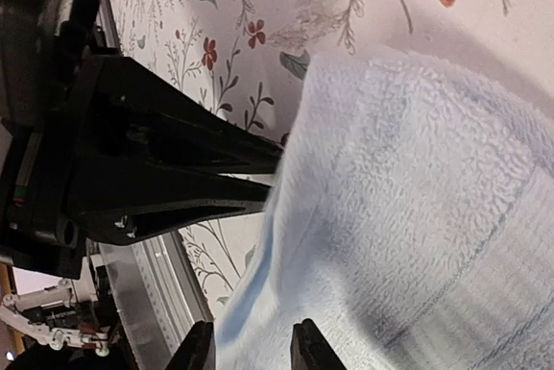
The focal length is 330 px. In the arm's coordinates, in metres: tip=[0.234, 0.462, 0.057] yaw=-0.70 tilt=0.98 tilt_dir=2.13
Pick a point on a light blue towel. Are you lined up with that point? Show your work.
Light blue towel: pixel (410, 225)
Spot straight below the gripper: (334, 293)
Gap right in the picture ≈ 0.026 m
Gap up in the picture ≈ 0.034 m
Picture right, in the arm's axes = (cos(yaw), sin(yaw)) = (cos(-0.70), sin(-0.70)) = (0.765, -0.644)
Picture up, in the arm's axes = (-sin(yaw), cos(yaw)) = (0.644, 0.765)
Move = gap right · picture right + gap up · picture up = 0.026 · (0.765, -0.644) + 0.034 · (0.644, 0.765) = (0.042, 0.009) m
Target = tip + move = (0.234, 0.462) + (0.042, 0.009) = (0.276, 0.471) m
Length of the move = √(0.042² + 0.009²) = 0.043 m
Lined up (within 0.02 m)? 0.043 ≥ 0.02, so no
